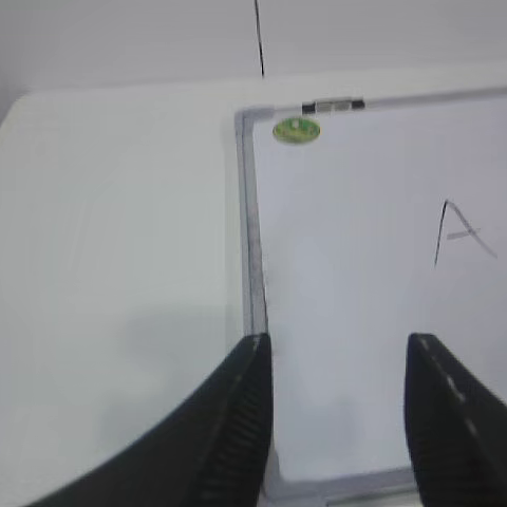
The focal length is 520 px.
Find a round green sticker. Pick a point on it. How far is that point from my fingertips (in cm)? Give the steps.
Where the fingertips would meet: pixel (338, 373), depth ~ 12.0 cm
Round green sticker: pixel (294, 131), depth ~ 59.6 cm
Forward = object depth - fingertip depth = 59.6 - 12.0 = 47.6 cm
Right of the fingertips ~ -4.2 cm
Down from the fingertips ~ -15.2 cm
Distance = sqrt(forward**2 + right**2 + down**2) = sqrt(47.6**2 + (-4.2)**2 + (-15.2)**2) = 50.1 cm
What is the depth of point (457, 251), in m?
0.458
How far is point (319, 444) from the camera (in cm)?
33.8
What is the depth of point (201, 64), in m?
0.686
